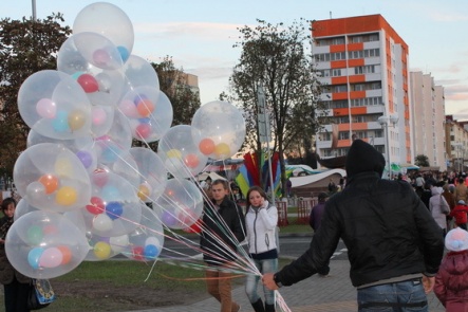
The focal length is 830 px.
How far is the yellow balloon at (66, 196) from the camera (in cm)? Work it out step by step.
Endpoints: (55, 196), (77, 196)
Actual size ~ 18.3 cm
Size in the image = 77 - 55 = 22 px
Depth = focal length * actual size / size in the image = 830 * 18.3 / 22 = 690.4 cm
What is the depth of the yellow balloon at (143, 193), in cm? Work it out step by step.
Endpoints: (143, 183), (144, 201)
Actual size ~ 17.9 cm
Size in the image = sqrt((144 - 143)**2 + (201 - 183)**2) = 18 px
Depth = focal length * actual size / size in the image = 830 * 17.9 / 18 = 825.4 cm
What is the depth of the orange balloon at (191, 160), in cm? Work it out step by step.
Endpoints: (184, 160), (199, 160)
Actual size ~ 16.1 cm
Size in the image = 199 - 184 = 15 px
Depth = focal length * actual size / size in the image = 830 * 16.1 / 15 = 890.9 cm
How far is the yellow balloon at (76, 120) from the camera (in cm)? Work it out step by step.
Endpoints: (76, 109), (76, 130)
Actual size ~ 18.3 cm
Size in the image = 130 - 109 = 21 px
Depth = focal length * actual size / size in the image = 830 * 18.3 / 21 = 723.3 cm
